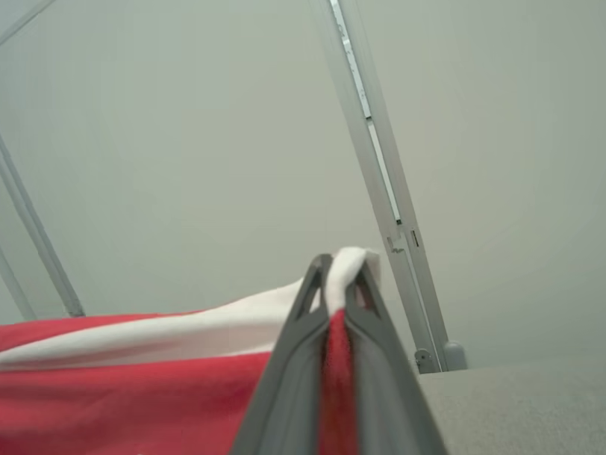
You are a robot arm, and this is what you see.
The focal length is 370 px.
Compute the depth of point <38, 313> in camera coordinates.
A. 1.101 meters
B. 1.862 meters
A.
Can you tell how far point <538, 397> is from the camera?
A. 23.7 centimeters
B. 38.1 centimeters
B.
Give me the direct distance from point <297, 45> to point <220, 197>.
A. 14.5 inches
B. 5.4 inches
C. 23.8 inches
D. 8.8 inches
A.
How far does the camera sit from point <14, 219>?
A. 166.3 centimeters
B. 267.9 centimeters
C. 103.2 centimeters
C.
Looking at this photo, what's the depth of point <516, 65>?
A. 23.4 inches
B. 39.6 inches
A.
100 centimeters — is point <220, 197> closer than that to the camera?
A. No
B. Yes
B.
